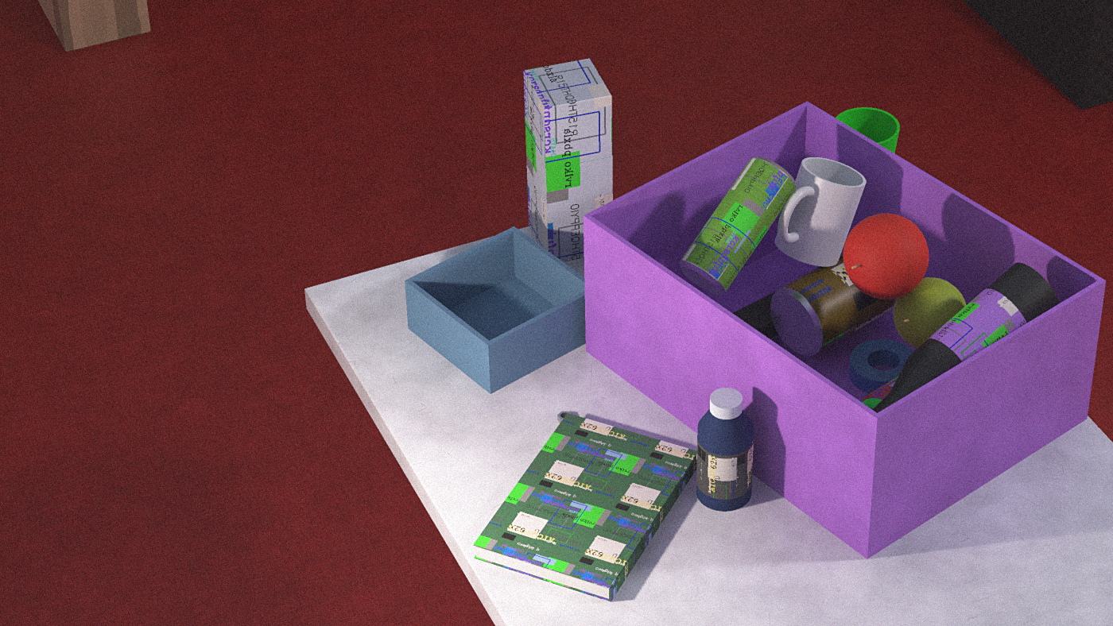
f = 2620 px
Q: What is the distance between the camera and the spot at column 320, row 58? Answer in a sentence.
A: The camera is 4.37 meters from the spot at column 320, row 58.
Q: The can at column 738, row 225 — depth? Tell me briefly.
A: 2.52 meters from the camera.
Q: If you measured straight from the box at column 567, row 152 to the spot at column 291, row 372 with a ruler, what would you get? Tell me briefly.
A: The distance is about 1.15 meters.
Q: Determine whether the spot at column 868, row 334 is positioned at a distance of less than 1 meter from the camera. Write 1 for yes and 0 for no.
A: 0
